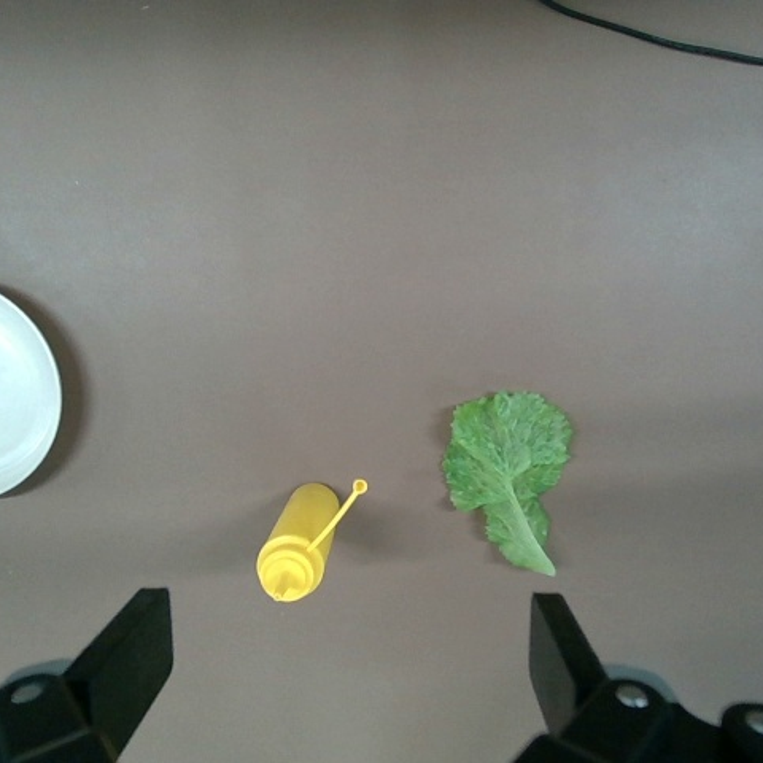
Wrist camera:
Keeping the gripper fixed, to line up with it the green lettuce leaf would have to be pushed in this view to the left.
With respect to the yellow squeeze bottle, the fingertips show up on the right side of the frame.
